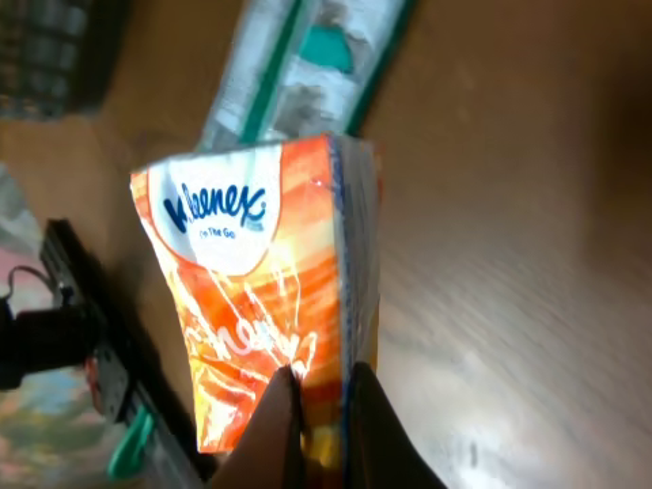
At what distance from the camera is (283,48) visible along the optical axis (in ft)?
0.943

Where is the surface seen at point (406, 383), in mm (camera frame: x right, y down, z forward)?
(44, 76, 242)

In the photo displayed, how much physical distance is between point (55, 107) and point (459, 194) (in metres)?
0.461

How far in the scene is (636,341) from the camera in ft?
0.577

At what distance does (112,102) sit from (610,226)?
0.496m

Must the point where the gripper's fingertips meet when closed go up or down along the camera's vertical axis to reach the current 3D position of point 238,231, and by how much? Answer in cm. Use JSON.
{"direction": "up", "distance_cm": 3.7}

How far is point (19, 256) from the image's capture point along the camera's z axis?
94.6 cm

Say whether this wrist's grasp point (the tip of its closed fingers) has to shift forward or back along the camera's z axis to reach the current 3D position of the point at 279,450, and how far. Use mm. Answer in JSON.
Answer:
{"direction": "back", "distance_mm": 33}

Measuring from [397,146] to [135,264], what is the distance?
1.051 feet

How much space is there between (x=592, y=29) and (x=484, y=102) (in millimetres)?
51

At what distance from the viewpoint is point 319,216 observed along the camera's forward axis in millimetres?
78

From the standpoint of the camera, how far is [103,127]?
502mm

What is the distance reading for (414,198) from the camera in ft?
0.789

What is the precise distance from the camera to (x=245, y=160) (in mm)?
82

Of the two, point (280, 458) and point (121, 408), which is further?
point (121, 408)

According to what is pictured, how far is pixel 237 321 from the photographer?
0.093 m

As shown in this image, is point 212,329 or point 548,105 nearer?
point 212,329

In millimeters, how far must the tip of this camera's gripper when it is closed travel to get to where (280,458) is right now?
35

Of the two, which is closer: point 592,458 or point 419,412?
point 592,458

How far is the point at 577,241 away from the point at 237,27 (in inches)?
11.35

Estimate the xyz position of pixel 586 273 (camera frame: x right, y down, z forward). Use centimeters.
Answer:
(11.0, 1.2, 18.8)

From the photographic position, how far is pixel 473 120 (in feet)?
0.722

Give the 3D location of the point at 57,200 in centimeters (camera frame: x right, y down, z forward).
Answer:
(-37.2, -6.1, 60.0)

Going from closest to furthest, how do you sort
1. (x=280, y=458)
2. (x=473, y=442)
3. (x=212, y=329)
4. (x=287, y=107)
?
(x=280, y=458), (x=212, y=329), (x=473, y=442), (x=287, y=107)

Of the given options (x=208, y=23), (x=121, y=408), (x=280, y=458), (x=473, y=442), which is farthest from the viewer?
(x=121, y=408)

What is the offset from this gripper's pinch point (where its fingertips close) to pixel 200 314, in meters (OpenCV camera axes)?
(-0.026, -0.019, 0.002)

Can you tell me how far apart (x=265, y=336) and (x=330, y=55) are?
0.721 ft
